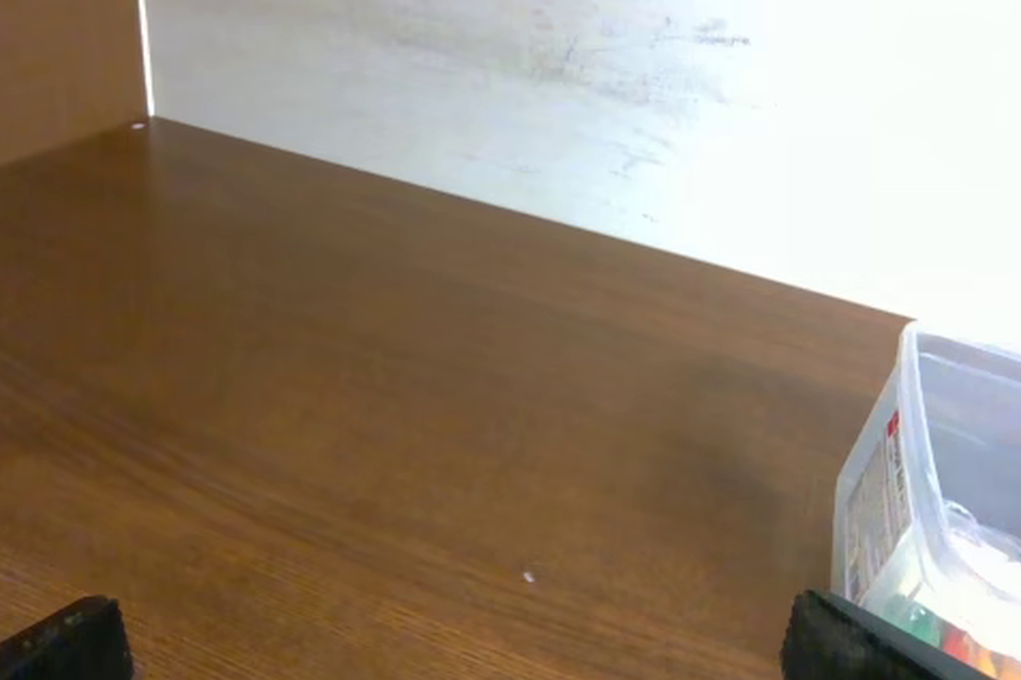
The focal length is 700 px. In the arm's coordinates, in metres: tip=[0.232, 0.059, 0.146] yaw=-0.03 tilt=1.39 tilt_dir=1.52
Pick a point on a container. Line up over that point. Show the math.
Container: at (1000, 447)
Where the gripper would land: below the picture
Gap right in the picture ≈ 0.280 m
Gap up in the picture ≈ 0.197 m
Picture right, in the arm's axes = (cos(yaw), sin(yaw)) = (cos(-0.03), sin(-0.03)) = (1.000, -0.030)
Picture up, in the arm's axes = (-sin(yaw), cos(yaw)) = (0.030, 1.000)
Move = gap right × picture right + gap up × picture up = 0.280 × (1.000, -0.030) + 0.197 × (0.030, 1.000) = (0.286, 0.189) m
New position = tip + move = (0.232, 0.059) + (0.286, 0.189) = (0.518, 0.248) m
Length of the move = √(0.286² + 0.189²) = 0.343 m
Already lined up (within 0.02 m)? 0.343 ≥ 0.02, so no
